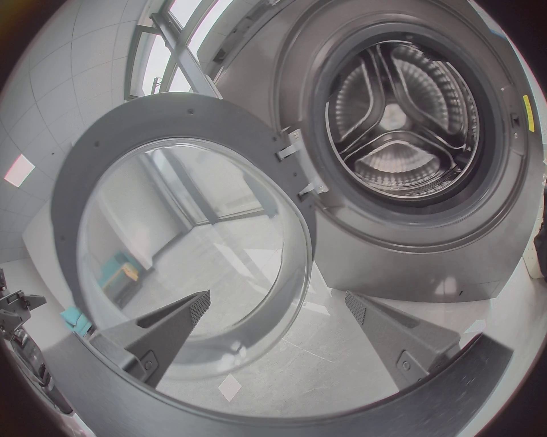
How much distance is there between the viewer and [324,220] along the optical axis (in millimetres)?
314

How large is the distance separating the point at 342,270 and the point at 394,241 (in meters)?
0.180

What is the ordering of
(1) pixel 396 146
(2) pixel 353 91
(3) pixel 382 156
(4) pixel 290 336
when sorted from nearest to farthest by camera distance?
(2) pixel 353 91, (1) pixel 396 146, (3) pixel 382 156, (4) pixel 290 336

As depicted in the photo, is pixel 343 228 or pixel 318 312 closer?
pixel 343 228

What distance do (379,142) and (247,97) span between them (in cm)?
40.3

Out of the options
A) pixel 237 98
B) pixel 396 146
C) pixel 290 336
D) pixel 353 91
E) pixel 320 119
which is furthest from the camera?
pixel 290 336

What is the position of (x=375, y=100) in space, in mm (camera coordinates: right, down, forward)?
(284, -328, 293)

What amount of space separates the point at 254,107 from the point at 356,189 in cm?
24.6

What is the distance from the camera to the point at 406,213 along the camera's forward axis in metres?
0.214

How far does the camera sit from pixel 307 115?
205 millimetres

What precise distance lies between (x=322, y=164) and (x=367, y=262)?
0.255 meters

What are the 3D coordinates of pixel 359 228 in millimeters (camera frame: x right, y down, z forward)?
(177, 23, 278)

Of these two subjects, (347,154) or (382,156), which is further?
(347,154)

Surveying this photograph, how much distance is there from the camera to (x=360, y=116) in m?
0.352

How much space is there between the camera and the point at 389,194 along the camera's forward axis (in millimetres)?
259

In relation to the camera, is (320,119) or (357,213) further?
(357,213)

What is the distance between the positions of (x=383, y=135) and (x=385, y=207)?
28.0 cm

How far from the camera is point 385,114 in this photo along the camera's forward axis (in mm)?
305

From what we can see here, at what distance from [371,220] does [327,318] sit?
377 mm

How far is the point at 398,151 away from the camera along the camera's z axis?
34.9 centimetres

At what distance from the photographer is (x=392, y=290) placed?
31.6 cm

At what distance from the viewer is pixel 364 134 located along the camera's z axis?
14.89 inches

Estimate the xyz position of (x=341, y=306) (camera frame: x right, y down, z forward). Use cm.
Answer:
(23.4, 30.3, 43.6)
